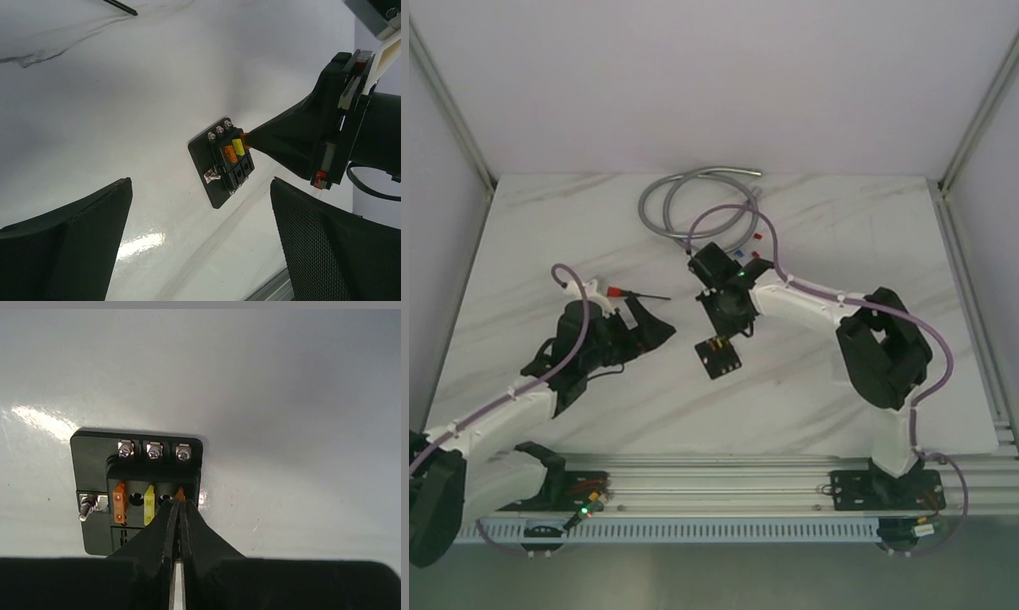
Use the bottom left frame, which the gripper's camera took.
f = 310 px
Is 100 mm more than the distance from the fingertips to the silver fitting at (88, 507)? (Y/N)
Y
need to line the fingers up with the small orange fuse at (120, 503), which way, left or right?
left
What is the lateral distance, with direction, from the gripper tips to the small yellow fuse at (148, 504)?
left: 12 mm
